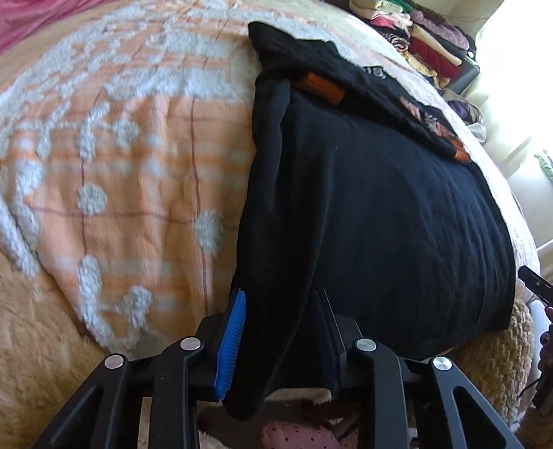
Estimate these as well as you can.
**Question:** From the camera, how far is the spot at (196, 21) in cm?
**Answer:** 28.0

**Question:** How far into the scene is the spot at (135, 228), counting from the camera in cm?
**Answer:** 11.8

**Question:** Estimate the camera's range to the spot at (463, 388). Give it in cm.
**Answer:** 4.7

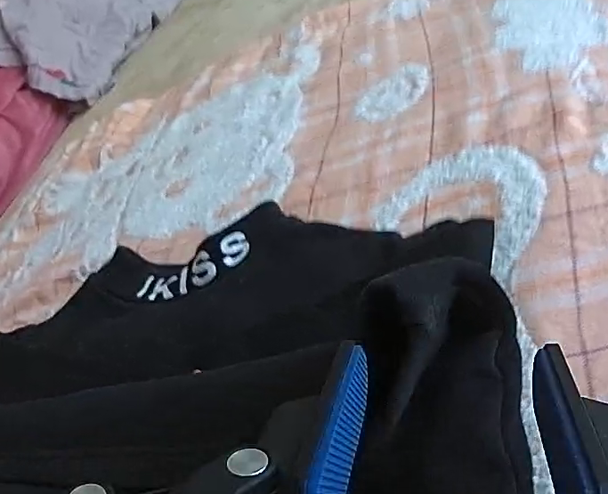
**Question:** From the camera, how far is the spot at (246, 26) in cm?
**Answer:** 71.7

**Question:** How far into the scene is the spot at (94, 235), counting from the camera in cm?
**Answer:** 49.4

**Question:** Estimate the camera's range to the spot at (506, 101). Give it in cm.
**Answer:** 32.2

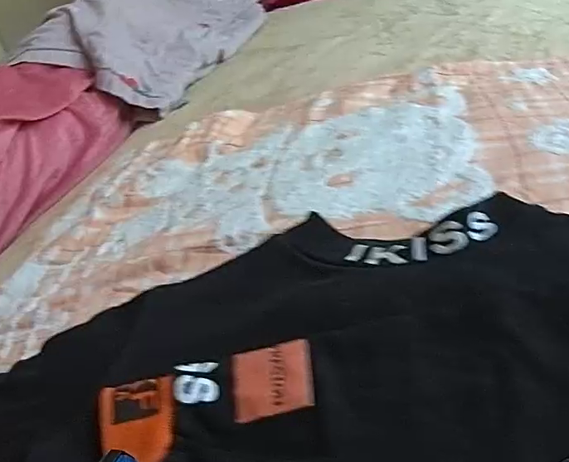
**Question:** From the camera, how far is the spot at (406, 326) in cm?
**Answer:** 25.6

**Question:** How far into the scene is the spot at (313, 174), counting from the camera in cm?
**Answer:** 45.7

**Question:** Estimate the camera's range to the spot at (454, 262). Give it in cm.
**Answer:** 28.1

